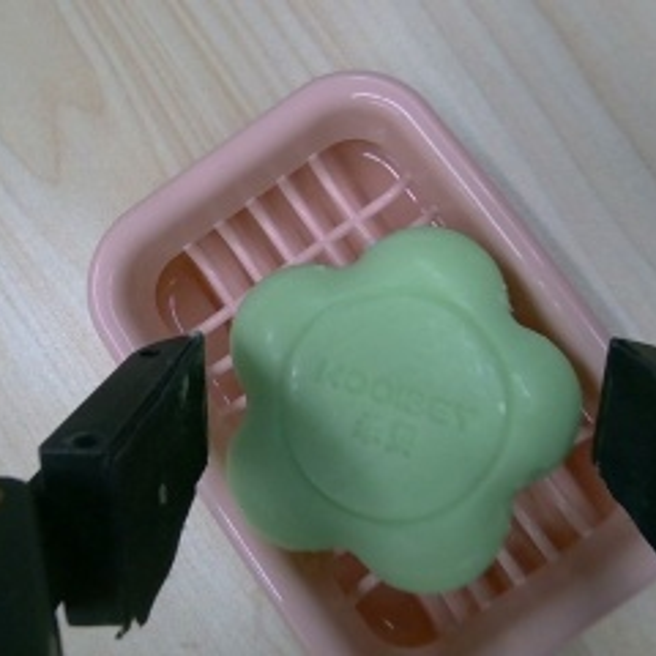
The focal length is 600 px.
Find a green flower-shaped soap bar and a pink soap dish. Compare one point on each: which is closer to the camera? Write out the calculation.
Green flower-shaped soap bar: at (414, 400), depth ≈ 9.8 cm
Pink soap dish: at (345, 170), depth ≈ 13.5 cm
Comparison: 9.8 < 13.5
Closer to the camera: green flower-shaped soap bar
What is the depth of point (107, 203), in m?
0.161
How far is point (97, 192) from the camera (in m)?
0.162
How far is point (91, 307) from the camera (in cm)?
12.6
